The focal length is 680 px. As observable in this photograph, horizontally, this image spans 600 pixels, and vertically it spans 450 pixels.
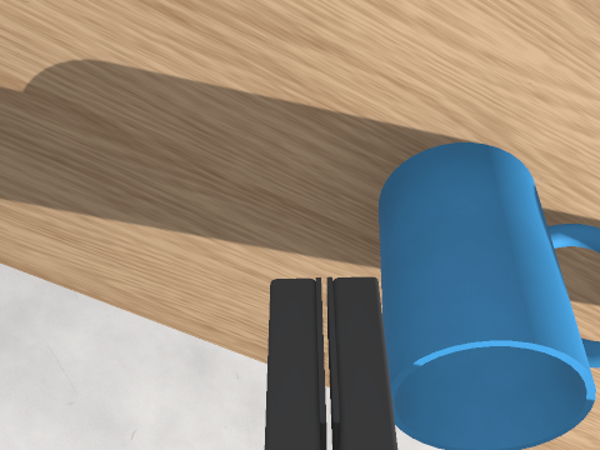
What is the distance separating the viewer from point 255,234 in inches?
13.59

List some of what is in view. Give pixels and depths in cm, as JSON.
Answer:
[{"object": "mug", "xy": [491, 293], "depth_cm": 23.6}]

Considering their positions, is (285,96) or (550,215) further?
(550,215)

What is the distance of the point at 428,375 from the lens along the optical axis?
28.9 centimetres

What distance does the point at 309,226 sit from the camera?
0.339m

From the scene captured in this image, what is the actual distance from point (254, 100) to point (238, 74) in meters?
0.014

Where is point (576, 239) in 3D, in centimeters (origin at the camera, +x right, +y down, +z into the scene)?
(11.8, 0.6, 29.4)

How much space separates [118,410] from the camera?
45.3 cm

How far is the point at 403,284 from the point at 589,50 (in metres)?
0.116

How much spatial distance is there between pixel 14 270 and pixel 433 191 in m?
0.327

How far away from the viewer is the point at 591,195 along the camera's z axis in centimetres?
31.6

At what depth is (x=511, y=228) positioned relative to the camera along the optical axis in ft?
0.859

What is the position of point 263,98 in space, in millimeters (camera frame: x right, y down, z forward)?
(-16, -54, 290)

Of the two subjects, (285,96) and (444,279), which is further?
(285,96)

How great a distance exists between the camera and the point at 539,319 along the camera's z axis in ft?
0.756

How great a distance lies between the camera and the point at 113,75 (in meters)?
0.286

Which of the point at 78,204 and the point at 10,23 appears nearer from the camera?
the point at 10,23

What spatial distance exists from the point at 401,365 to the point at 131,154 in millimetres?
159
